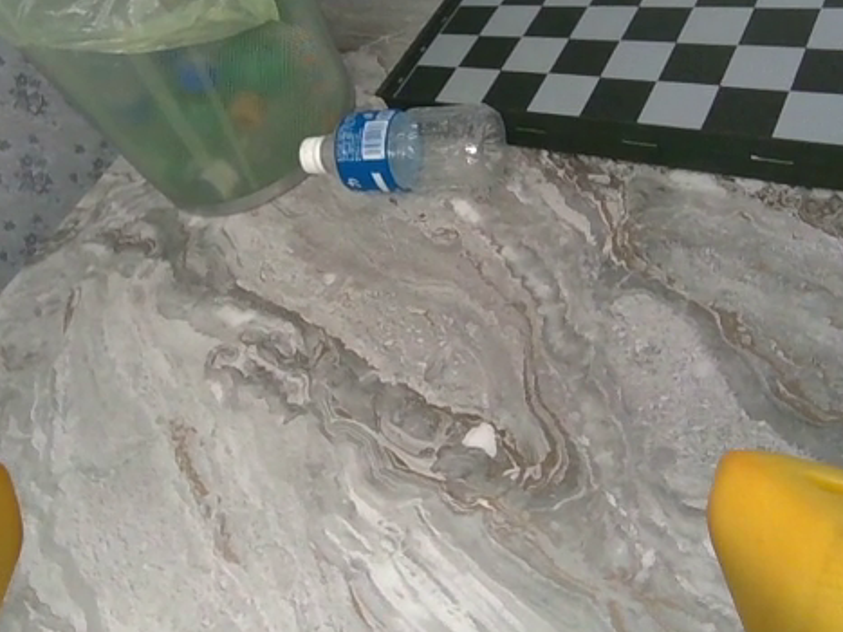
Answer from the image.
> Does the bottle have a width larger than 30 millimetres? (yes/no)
Yes
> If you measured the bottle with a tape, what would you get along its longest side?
About 166 millimetres
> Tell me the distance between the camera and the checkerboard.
About 444 millimetres
